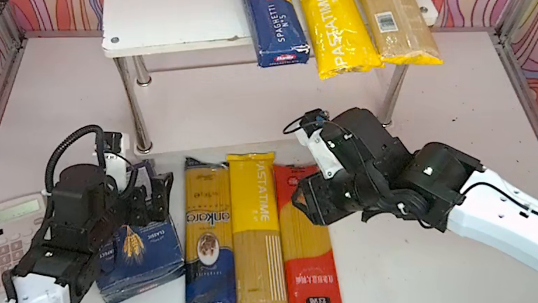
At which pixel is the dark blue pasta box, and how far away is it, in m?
(133, 259), 0.819 m
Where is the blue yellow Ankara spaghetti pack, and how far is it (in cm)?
(210, 256), 86.7 cm
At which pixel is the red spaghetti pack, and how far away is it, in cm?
(314, 295), 82.2 cm
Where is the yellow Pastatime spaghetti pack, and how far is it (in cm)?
(261, 299), 82.0 cm
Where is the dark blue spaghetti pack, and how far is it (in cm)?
(279, 29), 69.9 cm
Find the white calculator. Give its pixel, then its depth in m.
(5, 230), 0.894 m
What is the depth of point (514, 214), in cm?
49.1
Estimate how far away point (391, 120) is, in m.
0.996
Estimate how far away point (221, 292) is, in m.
0.829
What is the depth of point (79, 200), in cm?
62.5
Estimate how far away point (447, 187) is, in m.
0.524
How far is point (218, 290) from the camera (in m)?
0.829
